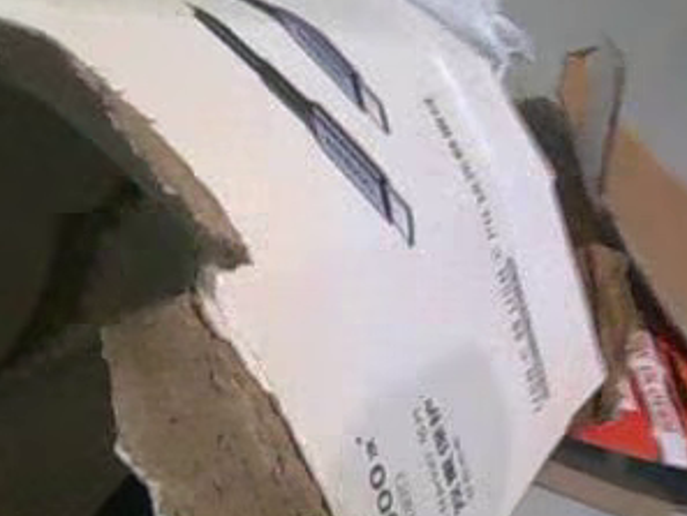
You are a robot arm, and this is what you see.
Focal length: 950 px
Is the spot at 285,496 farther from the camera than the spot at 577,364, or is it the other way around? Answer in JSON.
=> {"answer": "spot at 577,364"}
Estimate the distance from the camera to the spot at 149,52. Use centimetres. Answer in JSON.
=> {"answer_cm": 8.3}
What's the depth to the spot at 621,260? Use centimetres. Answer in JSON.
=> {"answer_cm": 19.5}
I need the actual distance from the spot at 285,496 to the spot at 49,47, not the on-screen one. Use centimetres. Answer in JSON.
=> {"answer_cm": 3.6}
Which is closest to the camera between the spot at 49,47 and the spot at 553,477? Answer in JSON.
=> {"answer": "spot at 49,47"}
